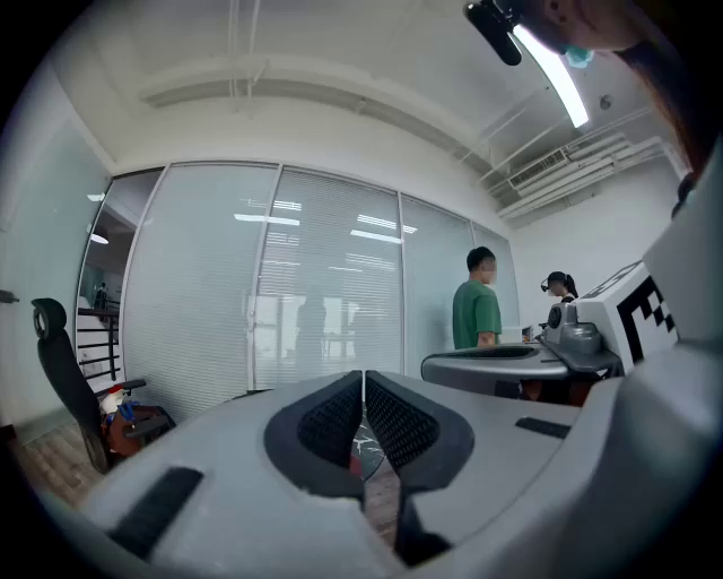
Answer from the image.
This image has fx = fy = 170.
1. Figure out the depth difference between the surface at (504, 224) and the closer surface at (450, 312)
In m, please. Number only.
0.70
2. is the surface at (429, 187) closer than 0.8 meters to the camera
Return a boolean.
False
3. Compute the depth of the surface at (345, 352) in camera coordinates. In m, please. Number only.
1.11
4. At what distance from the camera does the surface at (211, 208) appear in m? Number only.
0.92
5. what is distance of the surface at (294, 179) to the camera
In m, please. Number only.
1.17
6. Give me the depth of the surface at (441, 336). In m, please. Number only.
1.41
